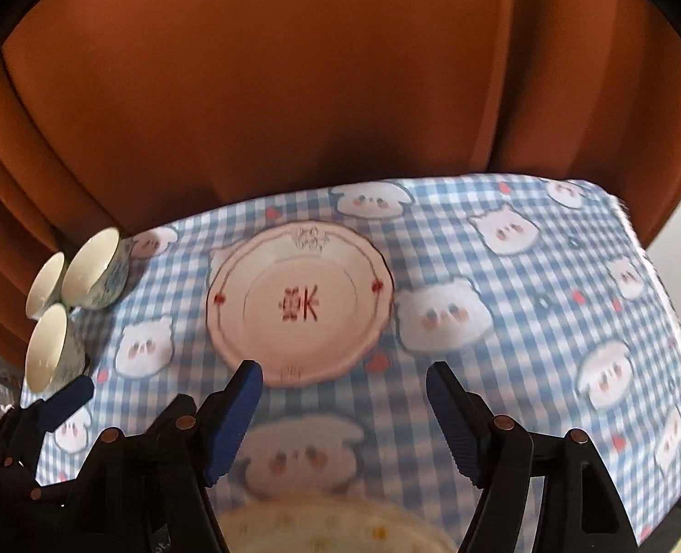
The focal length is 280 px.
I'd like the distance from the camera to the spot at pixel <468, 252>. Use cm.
~30.0 centimeters.
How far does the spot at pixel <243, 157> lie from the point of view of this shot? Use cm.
~32.8 centimeters.
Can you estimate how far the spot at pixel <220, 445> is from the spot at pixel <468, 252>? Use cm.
~30.7 centimeters.
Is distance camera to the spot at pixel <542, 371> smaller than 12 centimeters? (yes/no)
No.
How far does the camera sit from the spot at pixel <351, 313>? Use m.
~0.258 meters.
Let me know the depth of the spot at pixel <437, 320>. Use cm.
~25.5 centimeters.
